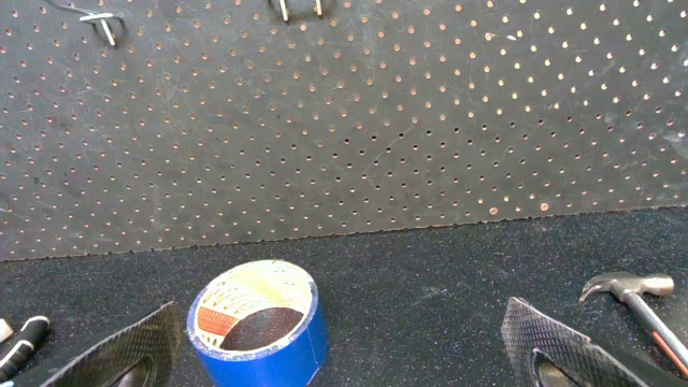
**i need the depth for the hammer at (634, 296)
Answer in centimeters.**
I'd say 25.5 cm.

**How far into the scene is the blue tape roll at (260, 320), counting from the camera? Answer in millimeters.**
It's roughly 291 mm from the lens.

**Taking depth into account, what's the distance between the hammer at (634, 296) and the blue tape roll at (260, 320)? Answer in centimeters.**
~28.5 cm

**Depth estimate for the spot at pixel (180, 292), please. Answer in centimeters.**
Looks like 33.5 cm.

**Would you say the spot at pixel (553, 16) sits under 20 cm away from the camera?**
no

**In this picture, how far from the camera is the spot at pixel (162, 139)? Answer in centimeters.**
The depth is 34.5 cm.

